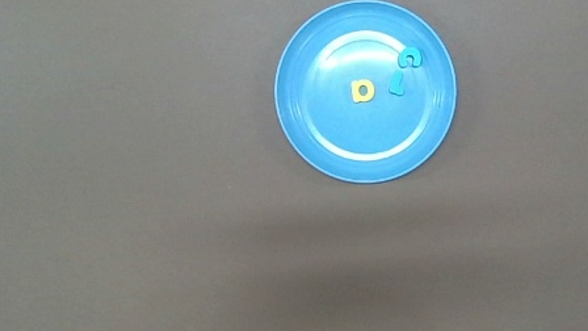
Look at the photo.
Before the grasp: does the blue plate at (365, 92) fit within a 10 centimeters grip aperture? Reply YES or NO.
NO
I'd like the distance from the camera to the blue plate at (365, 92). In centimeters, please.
roughly 57.2 centimeters
